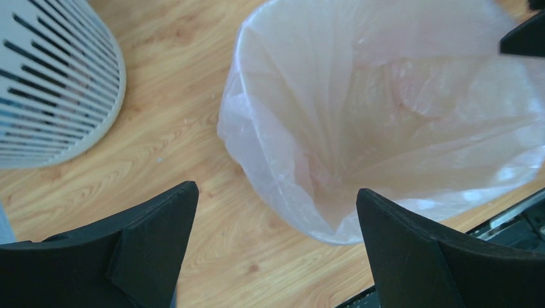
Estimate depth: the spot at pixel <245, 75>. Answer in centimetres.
The spot at pixel <245, 75> appears at a camera distance of 22.1 centimetres.

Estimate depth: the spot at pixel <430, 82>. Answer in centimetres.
The spot at pixel <430, 82> appears at a camera distance of 28.8 centimetres.

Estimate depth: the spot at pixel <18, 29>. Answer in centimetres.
The spot at pixel <18, 29> appears at a camera distance of 27.1 centimetres.

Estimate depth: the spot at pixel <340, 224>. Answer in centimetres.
The spot at pixel <340, 224> appears at a camera distance of 19.1 centimetres.

